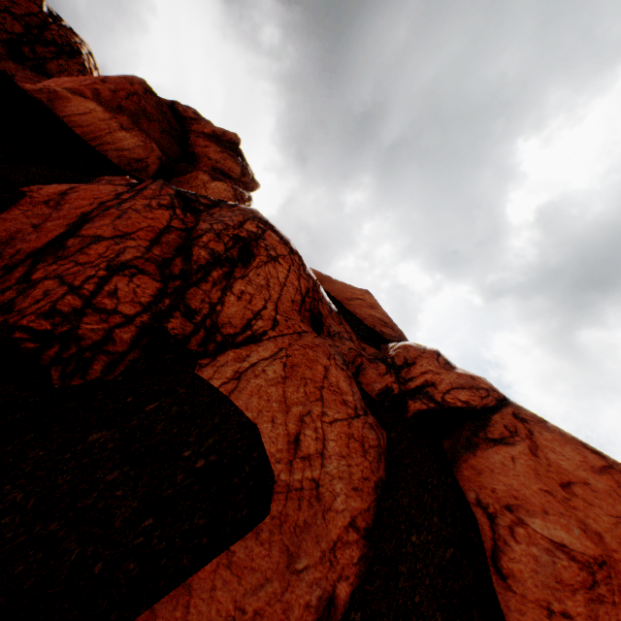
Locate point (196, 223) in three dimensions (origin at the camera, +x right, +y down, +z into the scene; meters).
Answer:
(-2.00, -1.52, 5.44)

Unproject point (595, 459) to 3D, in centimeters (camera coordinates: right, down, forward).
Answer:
(490, 257, 535)

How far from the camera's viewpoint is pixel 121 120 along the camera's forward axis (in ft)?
53.3

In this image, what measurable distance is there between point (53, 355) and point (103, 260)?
1424 mm

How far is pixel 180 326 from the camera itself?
4.48 metres

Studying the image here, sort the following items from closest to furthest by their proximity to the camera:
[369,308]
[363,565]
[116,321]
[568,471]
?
[363,565] → [116,321] → [568,471] → [369,308]

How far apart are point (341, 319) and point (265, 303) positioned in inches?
87.8

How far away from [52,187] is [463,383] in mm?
9055

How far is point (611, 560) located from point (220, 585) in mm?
4927

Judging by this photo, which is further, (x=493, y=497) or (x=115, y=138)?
(x=115, y=138)

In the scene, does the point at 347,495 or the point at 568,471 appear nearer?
the point at 347,495

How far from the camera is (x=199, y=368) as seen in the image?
4.35m

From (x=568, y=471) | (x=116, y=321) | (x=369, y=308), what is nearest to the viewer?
(x=116, y=321)

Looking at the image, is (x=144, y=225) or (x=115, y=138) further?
(x=115, y=138)

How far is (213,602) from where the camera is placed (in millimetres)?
2541

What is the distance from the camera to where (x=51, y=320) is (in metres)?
3.57

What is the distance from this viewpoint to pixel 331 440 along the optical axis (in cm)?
414

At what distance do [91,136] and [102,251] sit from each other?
1562 centimetres

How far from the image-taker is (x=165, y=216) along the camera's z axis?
5.32 metres

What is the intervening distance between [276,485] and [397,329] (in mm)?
8002

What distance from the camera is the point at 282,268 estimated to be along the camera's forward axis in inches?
236

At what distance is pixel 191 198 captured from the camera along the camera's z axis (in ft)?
22.0

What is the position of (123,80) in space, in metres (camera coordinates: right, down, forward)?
(-10.44, -12.88, 17.36)
